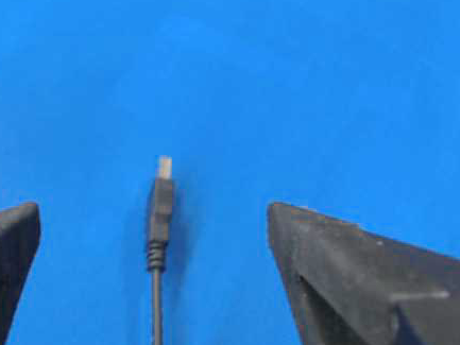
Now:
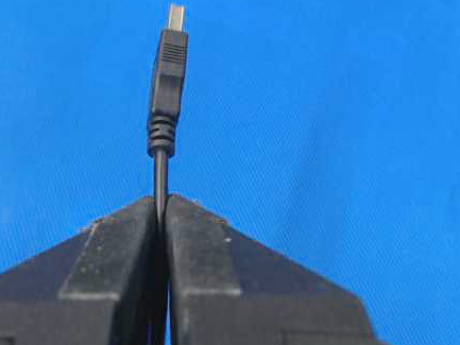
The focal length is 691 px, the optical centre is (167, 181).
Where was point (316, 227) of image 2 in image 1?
hidden
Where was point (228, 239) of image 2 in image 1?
on the gripper
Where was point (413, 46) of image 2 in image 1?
[420, 102]
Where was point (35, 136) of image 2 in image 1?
[58, 149]
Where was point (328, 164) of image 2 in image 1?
[337, 200]
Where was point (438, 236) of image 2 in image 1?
hidden
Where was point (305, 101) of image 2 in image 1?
[316, 141]
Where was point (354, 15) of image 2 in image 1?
[365, 70]
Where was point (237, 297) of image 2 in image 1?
on the gripper
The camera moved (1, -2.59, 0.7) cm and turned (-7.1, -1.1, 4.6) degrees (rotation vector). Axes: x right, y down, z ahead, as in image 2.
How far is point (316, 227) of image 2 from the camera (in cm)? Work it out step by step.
In image 1: hidden, so can't triangulate
Depth ≈ 25.6 cm
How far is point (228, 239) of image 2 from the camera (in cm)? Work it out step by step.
In image 1: it moves with the camera, so can't triangulate
Depth ≈ 12.1 cm
